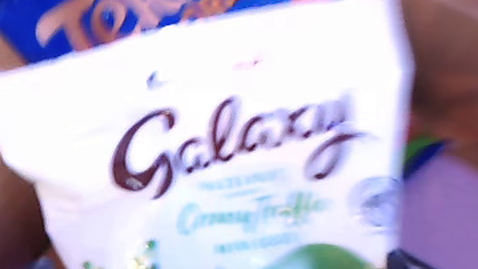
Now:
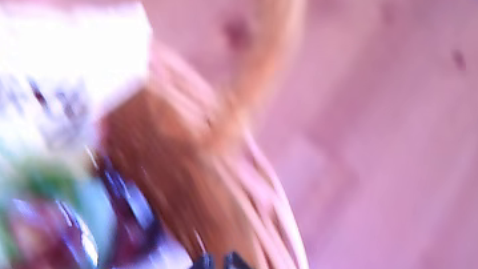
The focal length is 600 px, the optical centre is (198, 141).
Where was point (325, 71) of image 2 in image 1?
out of view
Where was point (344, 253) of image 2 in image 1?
out of view
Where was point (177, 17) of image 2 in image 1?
out of view
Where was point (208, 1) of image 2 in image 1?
out of view
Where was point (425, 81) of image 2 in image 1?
out of view
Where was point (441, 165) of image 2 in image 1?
out of view
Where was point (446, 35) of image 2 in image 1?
out of view
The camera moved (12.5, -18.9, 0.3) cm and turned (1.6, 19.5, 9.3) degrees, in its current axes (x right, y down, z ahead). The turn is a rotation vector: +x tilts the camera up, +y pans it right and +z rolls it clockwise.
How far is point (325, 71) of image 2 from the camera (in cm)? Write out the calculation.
In image 1: out of view, so can't triangulate
Depth ≈ 40.4 cm
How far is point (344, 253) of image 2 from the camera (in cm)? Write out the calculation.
In image 1: out of view, so can't triangulate
Depth ≈ 34.3 cm
